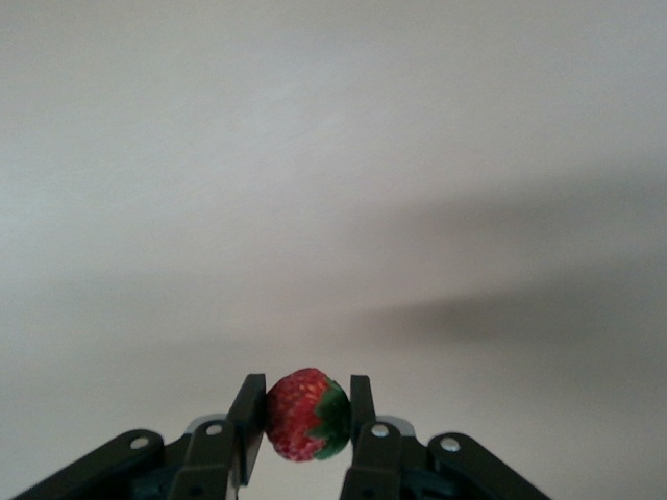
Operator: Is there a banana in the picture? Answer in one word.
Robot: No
Operator: the point at (622, 24) further than 310 millimeters from cam
Return JSON.
Robot: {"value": false}
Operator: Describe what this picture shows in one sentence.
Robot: A black two-fingered gripper holds a red strawberry with a green top in front of a plain, pale grey surface with soft shadows.
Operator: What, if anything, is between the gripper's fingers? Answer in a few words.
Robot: A red strawberry
Operator: Is the point at (281, 205) nearer than 450 millimeters to the camera or not? Return JSON.
Robot: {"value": true}
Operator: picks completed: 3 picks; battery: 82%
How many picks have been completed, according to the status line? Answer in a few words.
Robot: 3 picks
